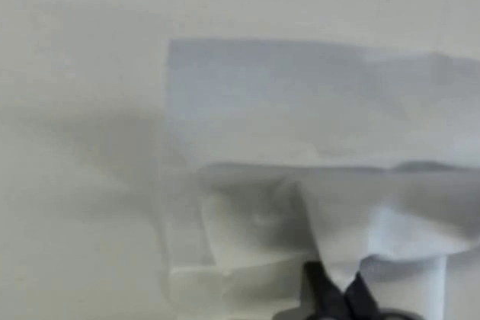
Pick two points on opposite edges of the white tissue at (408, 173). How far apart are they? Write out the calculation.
Actual size ~ 5.9 cm
Edge pixels: (401, 262), (418, 54)
Size in the image = sqrt((418 - 401)**2 + (262 - 54)**2) = 209 px
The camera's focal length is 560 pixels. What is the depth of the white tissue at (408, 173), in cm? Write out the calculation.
Distance = focal length * actual size / size in the image = 560 * 5.9 / 209 = 15.8 cm
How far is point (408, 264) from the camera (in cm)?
17.3
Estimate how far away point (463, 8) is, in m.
0.155
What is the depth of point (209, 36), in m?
0.155
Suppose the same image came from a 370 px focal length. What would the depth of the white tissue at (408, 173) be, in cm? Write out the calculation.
Distance = focal length * actual size / size in the image = 370 * 5.9 / 209 = 10.4 cm
